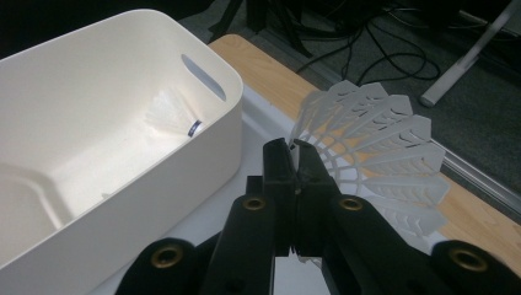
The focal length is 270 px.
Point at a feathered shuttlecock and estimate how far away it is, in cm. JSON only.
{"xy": [171, 117], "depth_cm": 35.1}
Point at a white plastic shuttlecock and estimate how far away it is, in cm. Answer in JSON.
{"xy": [393, 143], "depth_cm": 14.9}
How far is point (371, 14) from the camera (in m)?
1.56
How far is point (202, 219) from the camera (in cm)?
32.0
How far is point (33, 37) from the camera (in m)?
0.96
